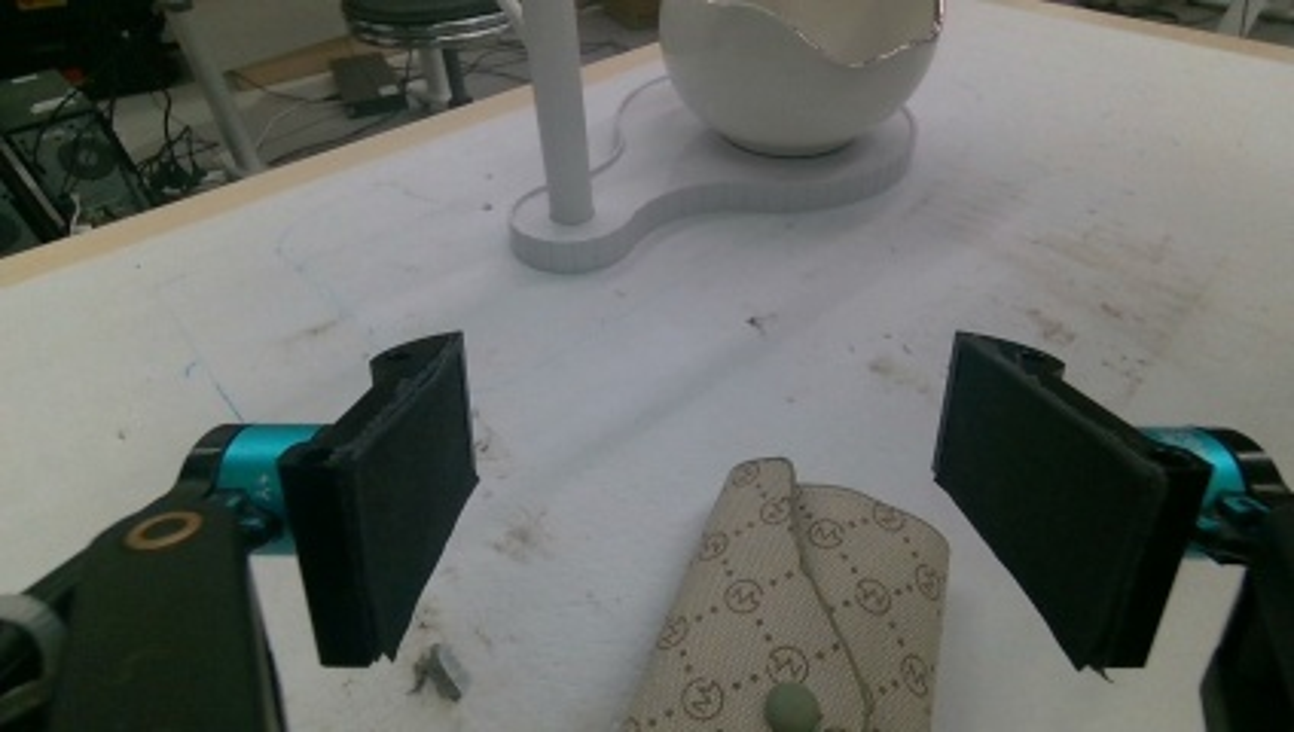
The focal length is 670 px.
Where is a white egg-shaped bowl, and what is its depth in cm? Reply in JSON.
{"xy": [798, 71], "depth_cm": 28.4}
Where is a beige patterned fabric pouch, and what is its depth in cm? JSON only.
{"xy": [807, 614], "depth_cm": 14.2}
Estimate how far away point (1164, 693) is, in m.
0.160
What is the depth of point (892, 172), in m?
0.343
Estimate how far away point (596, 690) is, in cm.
16.2
